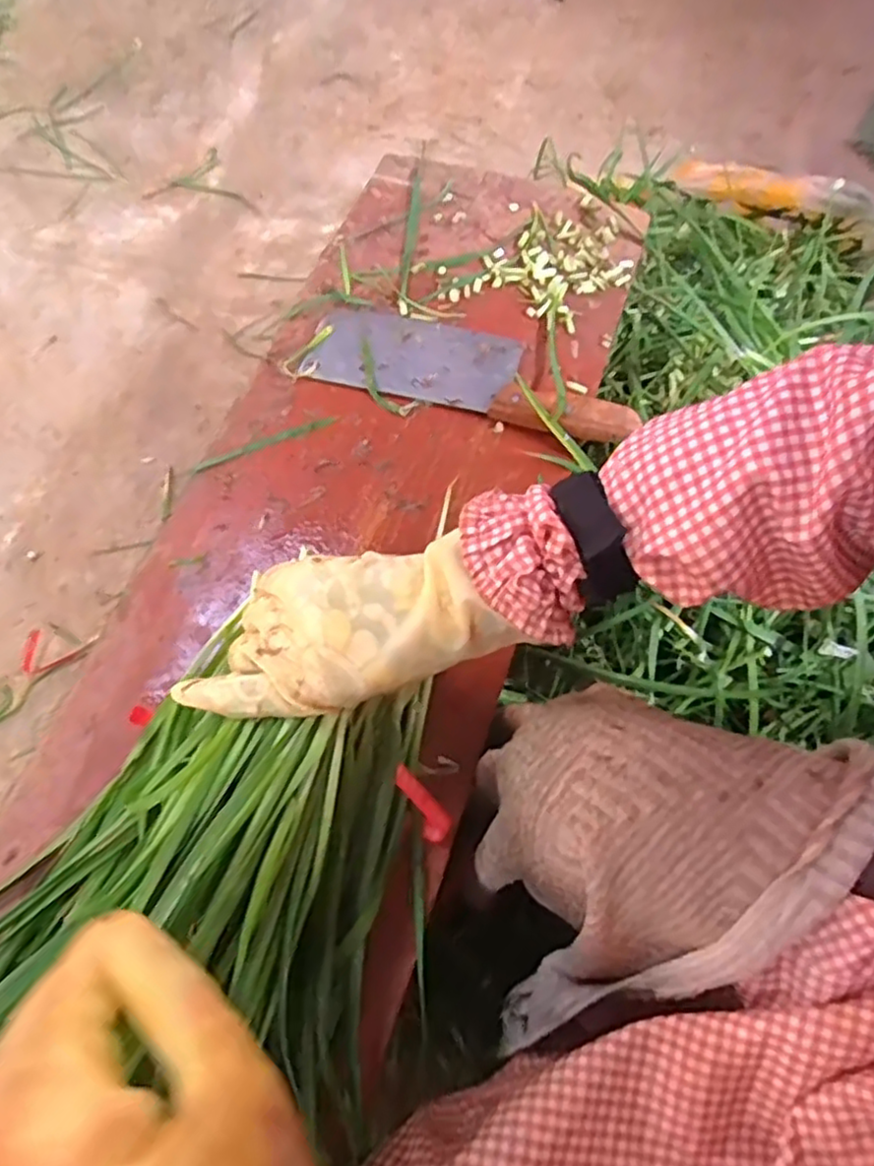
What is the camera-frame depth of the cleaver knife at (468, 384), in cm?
55.0
